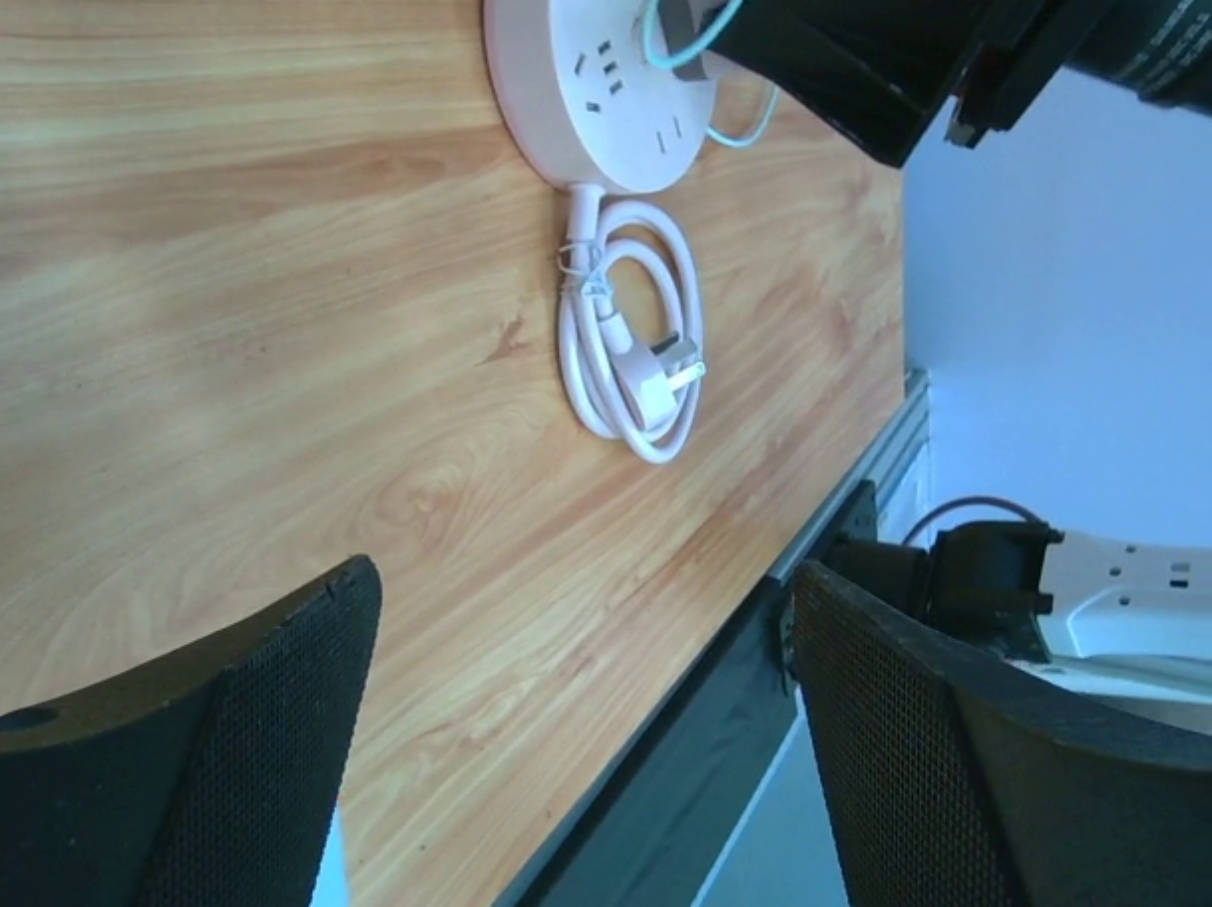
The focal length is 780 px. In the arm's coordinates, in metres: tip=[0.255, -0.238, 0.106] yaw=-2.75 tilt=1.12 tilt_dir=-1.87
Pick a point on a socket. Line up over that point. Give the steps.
Socket: pixel (607, 120)
Going straight down, the gripper lands at: (284, 534)
Offset right in the image ≈ 0.102 m
Offset up in the image ≈ 0.131 m
Image right, in the arm's axes = (cos(yaw), sin(yaw)) = (cos(-2.75), sin(-2.75)) = (-0.924, -0.382)
Image up, in the arm's axes = (-sin(yaw), cos(yaw)) = (0.382, -0.924)
Move = offset right · image right + offset up · image up = 0.102 · (-0.924, -0.382) + 0.131 · (0.382, -0.924) = (-0.044, -0.160) m
Goal = tip + move = (0.255, -0.238) + (-0.044, -0.160) = (0.211, -0.398) m
Length of the move = √((-0.044)² + (-0.160)²) = 0.166 m
Lined up before moving (within 0.02 m)? 0.166 ≥ 0.02, so no
